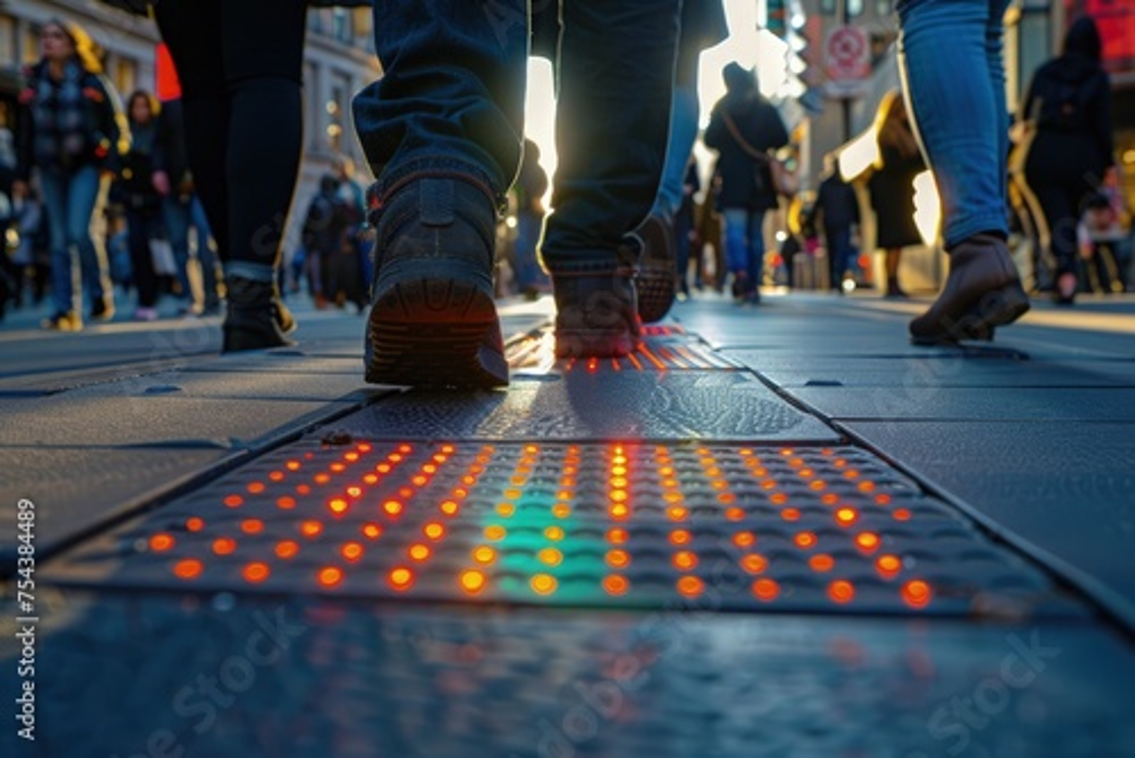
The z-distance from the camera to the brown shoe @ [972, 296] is 9.4 feet.
